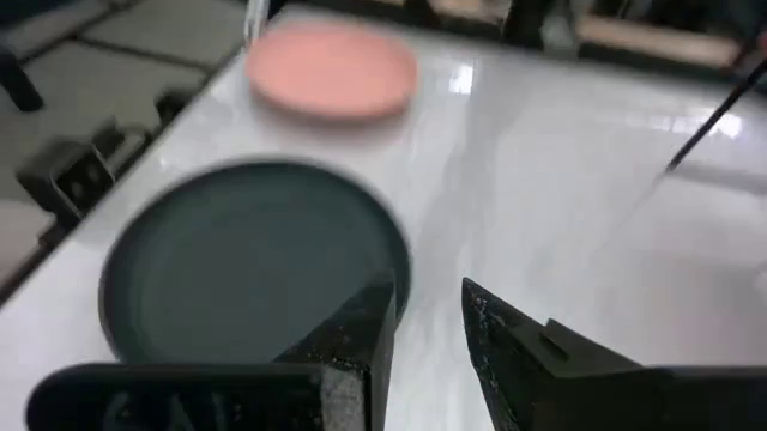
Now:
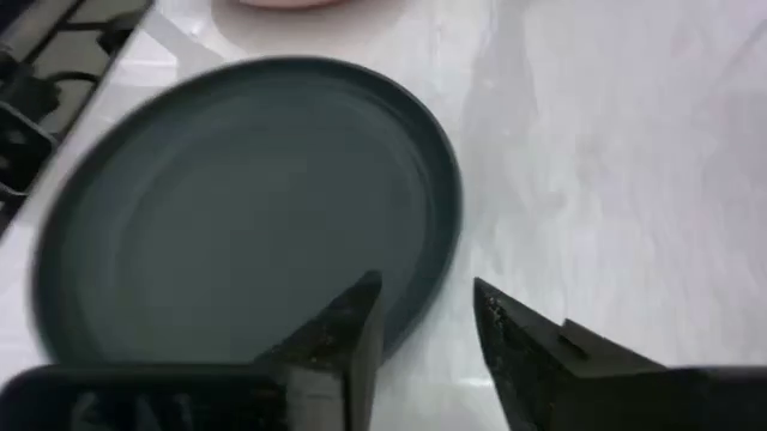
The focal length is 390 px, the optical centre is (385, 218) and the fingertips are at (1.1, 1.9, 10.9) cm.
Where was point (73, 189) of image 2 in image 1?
[131, 234]
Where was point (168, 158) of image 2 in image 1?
[203, 220]
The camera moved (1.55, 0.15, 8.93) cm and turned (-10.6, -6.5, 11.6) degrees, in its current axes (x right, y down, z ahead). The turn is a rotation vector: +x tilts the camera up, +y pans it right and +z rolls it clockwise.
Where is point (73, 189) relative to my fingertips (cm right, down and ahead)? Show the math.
Same point in image 1: (131, 234)
Lens distortion: small
Corrected for the turn = (131, 234) rotated by (10.6, 6.5, -11.6) degrees = (191, 207)
Parallax in x = 191 - 73 = 118 px
Pixels from centre = 191 - 385 = -194 px
Depth = (focal length · move right - pixels from centre · move ahead) / parallax = (390 · 1.55 - (-194) · 8.93) / 118 = (604.5 - (-1732.42)) / 118 = 2336.92 / 118 = 19.8 cm
Right of the camera = (x - centre x) · depth / focal length = (73 - 385) · 19.8 / 390 = -15.8 cm
Down from the camera = (y - centre y) · depth / focal length = (189 - 218) · 19.8 / 390 = -1.5 cm
Offset = (right, down, depth) - fingertips = (-15.8, -1.5, 19.8) - (1.1, 1.9, 10.9) = (-16.9, -3.4, 8.9) cm
Would the fingertips close on that exact spot? no
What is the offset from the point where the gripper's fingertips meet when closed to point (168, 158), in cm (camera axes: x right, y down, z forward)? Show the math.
Same point in image 1: (203, 220)
Lens distortion: small
Corrected for the turn = (203, 220) rotated by (10.6, 6.5, -11.6) degrees = (250, 180)
Parallax in x = 250 - 168 = 82 px
Pixels from centre = 250 - 385 = -135 px
Depth = (focal length · move right - pixels from centre · move ahead) / parallax = (390 · 1.55 - (-135) · 8.93) / 82 = (604.5 - (-1205.55)) / 82 = 1810.05 / 82 = 22.1 cm
Right of the camera = (x - centre x) · depth / focal length = (168 - 385) · 22.1 / 390 = -12.3 cm
Down from the camera = (y - centre y) · depth / focal length = (158 - 218) · 22.1 / 390 = -3.4 cm
Offset = (right, down, depth) - fingertips = (-12.3, -3.4, 22.1) - (1.1, 1.9, 10.9) = (-13.4, -5.3, 11.2) cm
Would the fingertips close on that exact spot? no
